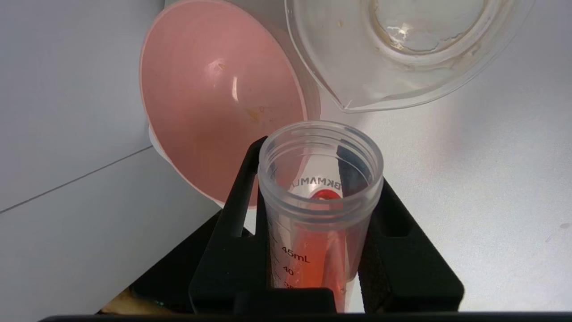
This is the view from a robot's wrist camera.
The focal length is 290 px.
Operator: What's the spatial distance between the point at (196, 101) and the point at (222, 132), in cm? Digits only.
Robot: 3.7
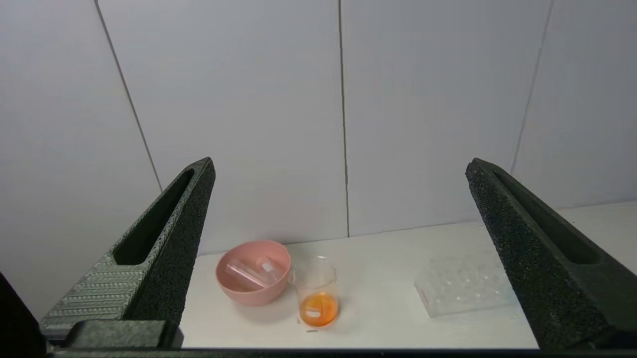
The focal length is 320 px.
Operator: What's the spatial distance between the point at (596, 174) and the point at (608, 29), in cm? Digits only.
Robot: 33.9
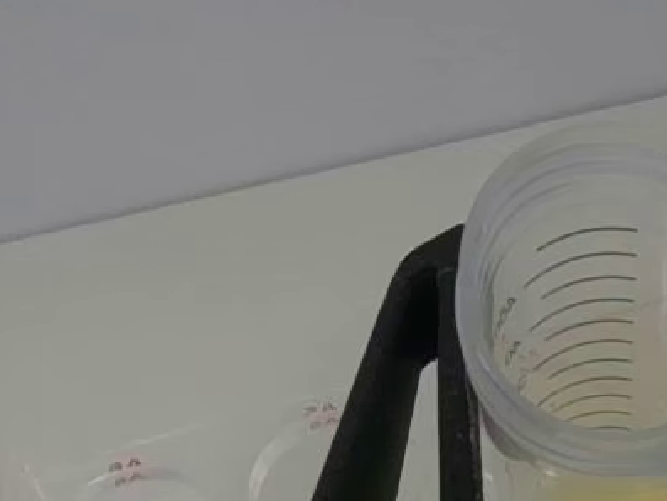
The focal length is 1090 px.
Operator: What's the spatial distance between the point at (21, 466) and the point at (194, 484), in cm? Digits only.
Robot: 5.4
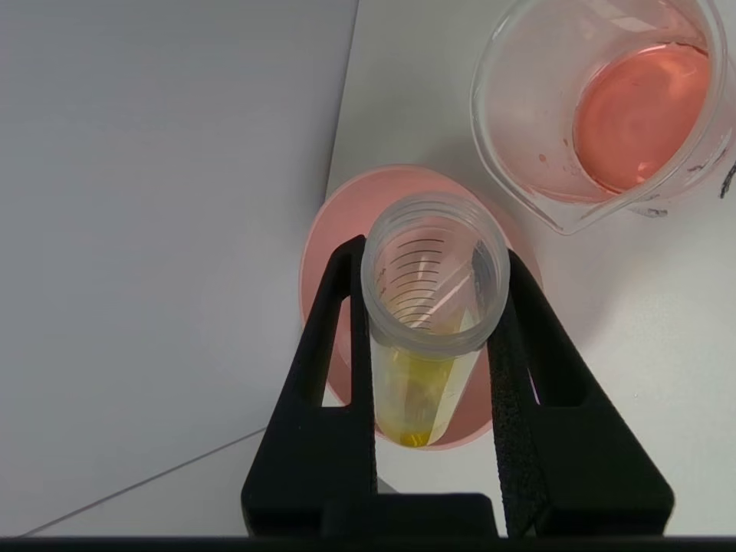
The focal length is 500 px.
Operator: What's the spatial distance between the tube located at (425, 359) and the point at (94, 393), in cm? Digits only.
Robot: 27.0
